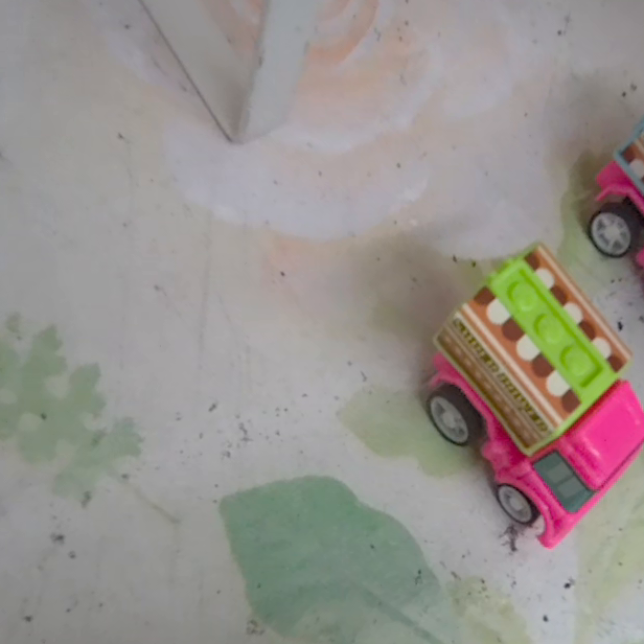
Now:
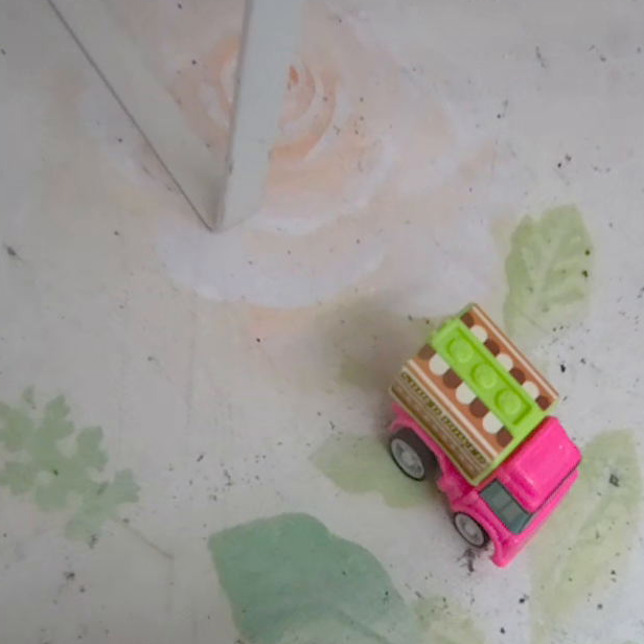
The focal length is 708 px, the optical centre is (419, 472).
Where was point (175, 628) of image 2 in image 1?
[179, 604]
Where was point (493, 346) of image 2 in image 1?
[561, 294]
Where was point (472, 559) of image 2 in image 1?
[514, 537]
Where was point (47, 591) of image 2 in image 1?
[31, 555]
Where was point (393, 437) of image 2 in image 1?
[434, 394]
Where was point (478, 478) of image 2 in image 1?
[535, 446]
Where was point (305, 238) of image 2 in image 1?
[339, 158]
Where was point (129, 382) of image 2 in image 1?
[131, 313]
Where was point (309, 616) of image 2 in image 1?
[333, 595]
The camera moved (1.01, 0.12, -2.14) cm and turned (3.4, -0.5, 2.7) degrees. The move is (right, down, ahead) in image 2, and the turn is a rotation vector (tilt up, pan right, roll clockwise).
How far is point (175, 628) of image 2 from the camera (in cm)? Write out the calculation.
In image 1: (179, 604)
Lens distortion: small, but non-square pixels can throw off triangulation
Estimated depth ≈ 14.9 cm
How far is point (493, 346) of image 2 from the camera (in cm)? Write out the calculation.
In image 1: (561, 294)
Lens distortion: small, but non-square pixels can throw off triangulation
Estimated depth ≈ 15.7 cm
